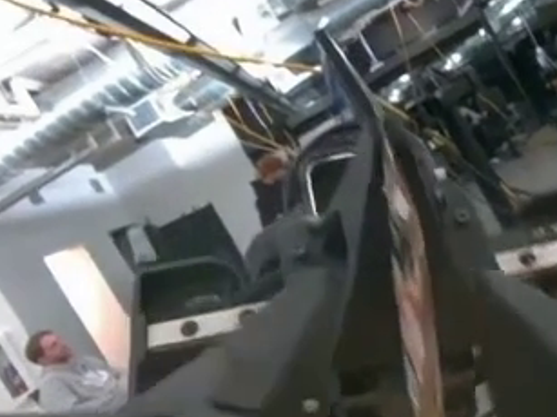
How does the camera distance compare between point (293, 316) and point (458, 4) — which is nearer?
point (293, 316)

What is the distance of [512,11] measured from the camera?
5287mm

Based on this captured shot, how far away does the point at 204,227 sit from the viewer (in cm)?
561.8

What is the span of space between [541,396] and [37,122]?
16.635 ft

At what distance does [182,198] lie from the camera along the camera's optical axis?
5639 mm

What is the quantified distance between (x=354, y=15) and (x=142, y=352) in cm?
547.5

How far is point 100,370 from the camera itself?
12.599ft

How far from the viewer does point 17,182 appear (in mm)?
5277

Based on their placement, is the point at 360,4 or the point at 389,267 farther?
the point at 360,4

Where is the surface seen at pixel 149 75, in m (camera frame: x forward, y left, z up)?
(4.987, 1.041, 1.103)

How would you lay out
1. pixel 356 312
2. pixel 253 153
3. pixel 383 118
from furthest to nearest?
pixel 253 153 > pixel 356 312 > pixel 383 118

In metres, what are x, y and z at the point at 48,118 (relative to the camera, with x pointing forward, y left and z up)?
(4.780, 1.758, 0.699)

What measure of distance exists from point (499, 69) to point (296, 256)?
18.993 ft

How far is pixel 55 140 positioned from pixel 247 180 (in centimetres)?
167.5

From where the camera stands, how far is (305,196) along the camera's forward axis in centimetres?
25.6

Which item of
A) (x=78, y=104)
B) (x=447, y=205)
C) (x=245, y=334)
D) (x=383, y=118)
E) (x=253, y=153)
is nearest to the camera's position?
(x=245, y=334)

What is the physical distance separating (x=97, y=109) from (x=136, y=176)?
0.84 meters

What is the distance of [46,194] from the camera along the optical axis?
219.68 inches

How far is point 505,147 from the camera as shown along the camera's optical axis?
5532 mm

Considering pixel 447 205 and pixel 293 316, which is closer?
pixel 293 316

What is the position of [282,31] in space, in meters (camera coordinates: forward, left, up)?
(5.288, -0.045, 1.593)

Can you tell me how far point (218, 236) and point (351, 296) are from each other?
548.1 centimetres

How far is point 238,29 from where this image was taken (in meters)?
4.92
